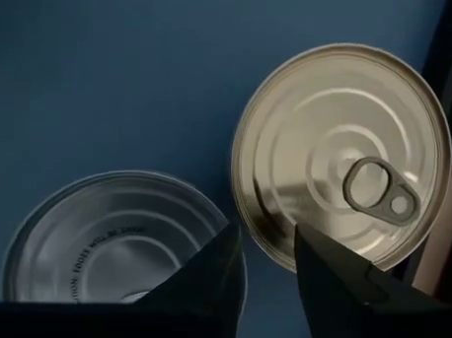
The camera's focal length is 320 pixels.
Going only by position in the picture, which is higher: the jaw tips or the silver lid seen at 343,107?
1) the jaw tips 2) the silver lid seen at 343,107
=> 2
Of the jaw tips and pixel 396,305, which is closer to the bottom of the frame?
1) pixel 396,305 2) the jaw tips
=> 1
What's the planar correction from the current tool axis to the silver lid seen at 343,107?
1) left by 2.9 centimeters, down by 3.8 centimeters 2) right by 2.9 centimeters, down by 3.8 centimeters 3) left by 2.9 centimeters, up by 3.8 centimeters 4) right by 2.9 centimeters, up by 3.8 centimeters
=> 4
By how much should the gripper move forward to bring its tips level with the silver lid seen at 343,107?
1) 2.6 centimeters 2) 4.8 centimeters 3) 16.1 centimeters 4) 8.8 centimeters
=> 1
